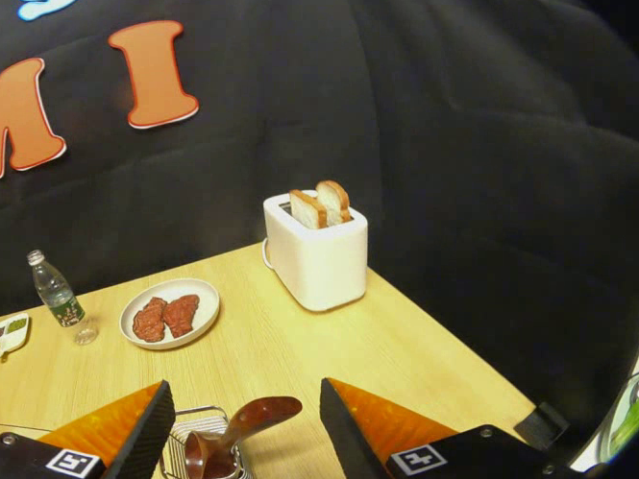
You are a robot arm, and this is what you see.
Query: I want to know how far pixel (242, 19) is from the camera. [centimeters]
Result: 53.4 cm
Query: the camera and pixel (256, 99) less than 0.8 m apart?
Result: yes
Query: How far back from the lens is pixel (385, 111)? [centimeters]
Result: 75.3 cm
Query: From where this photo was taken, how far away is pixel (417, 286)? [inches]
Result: 34.3 in
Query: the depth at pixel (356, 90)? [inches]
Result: 28.9 in
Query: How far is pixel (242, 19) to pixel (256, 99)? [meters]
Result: 0.241 m
